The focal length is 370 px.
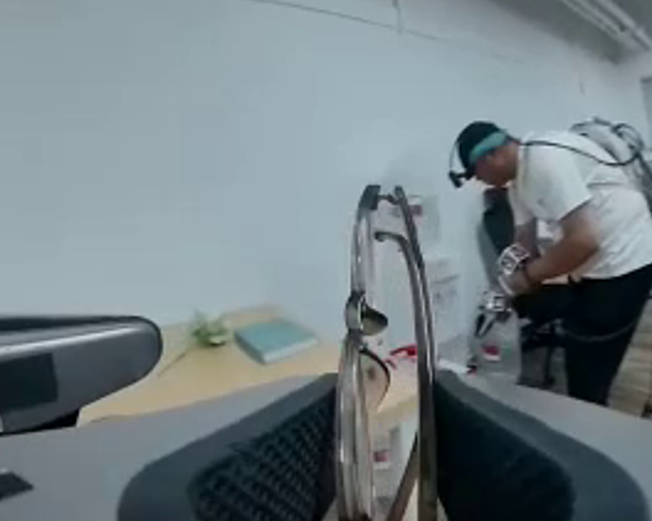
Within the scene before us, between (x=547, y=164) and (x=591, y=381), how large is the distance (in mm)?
860

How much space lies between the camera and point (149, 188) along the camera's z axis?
1.560 m

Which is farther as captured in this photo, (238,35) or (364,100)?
(364,100)

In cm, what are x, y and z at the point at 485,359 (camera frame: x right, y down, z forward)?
(102.6, 68.0, 235.0)

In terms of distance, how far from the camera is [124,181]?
1507 mm

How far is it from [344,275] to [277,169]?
2.239 feet

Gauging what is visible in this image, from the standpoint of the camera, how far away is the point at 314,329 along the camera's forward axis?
2.028 meters

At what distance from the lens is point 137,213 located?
154.6 cm

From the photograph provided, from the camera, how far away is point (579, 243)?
1020mm

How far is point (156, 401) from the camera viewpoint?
897 millimetres

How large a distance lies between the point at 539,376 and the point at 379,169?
178.0cm

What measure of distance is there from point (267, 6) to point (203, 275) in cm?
141.4

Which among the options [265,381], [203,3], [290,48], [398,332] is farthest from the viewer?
[398,332]

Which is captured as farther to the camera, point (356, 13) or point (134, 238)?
point (356, 13)

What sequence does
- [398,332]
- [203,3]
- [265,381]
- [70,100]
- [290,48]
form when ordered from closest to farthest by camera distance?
[265,381] < [70,100] < [203,3] < [290,48] < [398,332]

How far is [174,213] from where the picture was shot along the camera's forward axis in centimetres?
162.2

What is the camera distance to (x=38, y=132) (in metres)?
1.307

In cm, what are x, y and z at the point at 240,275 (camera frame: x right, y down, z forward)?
(-40.3, 7.5, 180.1)

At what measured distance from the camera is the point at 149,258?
1.590 metres

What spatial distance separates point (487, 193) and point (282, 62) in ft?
5.825

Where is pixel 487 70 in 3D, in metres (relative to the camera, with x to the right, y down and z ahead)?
(1.303, -1.526, 2.597)

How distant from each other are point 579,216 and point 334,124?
1.372 meters

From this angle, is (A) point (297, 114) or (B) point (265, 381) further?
(A) point (297, 114)
